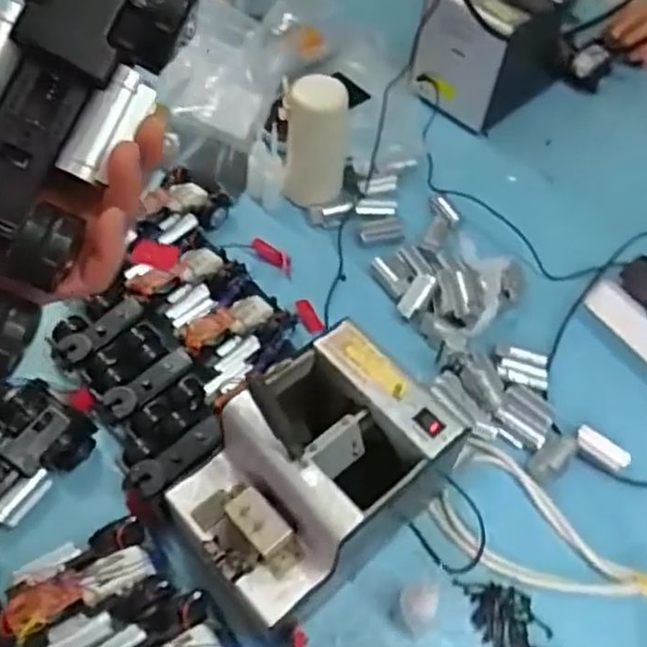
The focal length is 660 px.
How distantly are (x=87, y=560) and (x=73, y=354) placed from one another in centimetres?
19.1

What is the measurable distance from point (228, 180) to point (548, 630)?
1.861 ft

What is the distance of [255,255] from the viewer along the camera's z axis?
704 mm

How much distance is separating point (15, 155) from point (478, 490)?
0.443 meters

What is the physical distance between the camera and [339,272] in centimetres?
71.2

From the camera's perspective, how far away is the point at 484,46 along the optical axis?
30.35 inches

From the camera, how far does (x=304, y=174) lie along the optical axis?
763mm

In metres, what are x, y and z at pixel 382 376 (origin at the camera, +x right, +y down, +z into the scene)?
(0.043, 0.038, 0.469)

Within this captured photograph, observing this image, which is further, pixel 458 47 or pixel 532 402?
pixel 458 47

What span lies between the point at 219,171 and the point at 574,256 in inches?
17.03

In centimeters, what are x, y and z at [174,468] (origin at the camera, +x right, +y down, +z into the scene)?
(-12.0, 11.8, 53.8)

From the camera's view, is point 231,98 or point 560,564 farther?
point 231,98

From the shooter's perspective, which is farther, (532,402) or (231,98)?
(231,98)

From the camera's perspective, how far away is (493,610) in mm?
517

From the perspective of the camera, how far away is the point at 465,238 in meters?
0.762

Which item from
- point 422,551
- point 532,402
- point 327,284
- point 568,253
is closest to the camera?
point 422,551

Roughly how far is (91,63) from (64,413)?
368mm

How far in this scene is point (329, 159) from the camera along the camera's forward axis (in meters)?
0.729

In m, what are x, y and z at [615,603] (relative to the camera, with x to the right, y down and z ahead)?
(0.236, 0.225, 0.516)

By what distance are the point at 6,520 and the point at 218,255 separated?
12.14 inches

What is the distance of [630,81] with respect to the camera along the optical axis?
89.8cm

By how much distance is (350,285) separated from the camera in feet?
2.304

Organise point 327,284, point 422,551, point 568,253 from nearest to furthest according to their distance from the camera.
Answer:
1. point 422,551
2. point 327,284
3. point 568,253
